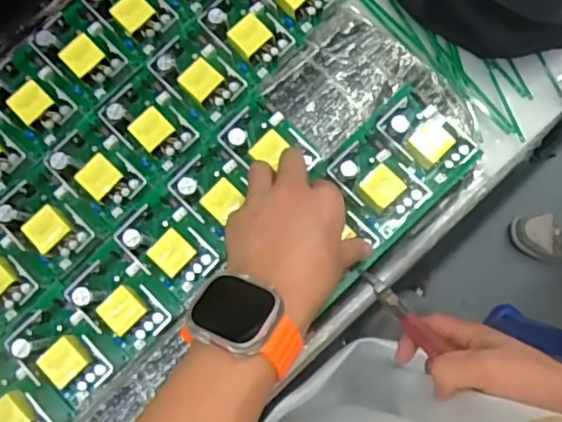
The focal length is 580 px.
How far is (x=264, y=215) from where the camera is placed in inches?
15.26

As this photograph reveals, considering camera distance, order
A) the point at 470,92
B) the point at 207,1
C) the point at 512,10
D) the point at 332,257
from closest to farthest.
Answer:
the point at 332,257 < the point at 207,1 < the point at 512,10 < the point at 470,92

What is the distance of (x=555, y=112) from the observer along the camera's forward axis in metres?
0.643

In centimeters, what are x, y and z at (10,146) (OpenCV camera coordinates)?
(-22.4, -5.4, 48.0)

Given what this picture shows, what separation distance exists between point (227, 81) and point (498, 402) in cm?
32.2

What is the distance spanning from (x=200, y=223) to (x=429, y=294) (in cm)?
102.2

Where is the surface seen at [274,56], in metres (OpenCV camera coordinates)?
(-0.006, -0.134, 0.503)

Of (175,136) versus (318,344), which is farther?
(318,344)

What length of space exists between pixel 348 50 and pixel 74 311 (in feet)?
1.073

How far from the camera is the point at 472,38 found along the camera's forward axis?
0.635 meters

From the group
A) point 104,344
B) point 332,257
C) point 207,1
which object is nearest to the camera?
point 332,257

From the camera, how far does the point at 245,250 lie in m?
0.379

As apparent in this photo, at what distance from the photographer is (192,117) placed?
503mm

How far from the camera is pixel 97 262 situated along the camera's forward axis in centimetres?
46.6

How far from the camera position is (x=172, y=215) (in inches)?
19.10

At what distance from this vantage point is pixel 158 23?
50.3 centimetres

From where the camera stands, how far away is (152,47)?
0.517 metres

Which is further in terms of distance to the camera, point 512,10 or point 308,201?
point 512,10

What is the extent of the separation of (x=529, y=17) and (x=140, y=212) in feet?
1.389

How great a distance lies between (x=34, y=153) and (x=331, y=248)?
0.905ft

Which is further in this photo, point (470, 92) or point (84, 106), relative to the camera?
point (470, 92)

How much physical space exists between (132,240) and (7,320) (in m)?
0.129

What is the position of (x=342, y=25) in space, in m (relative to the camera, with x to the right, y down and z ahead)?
(0.056, -0.169, 0.530)
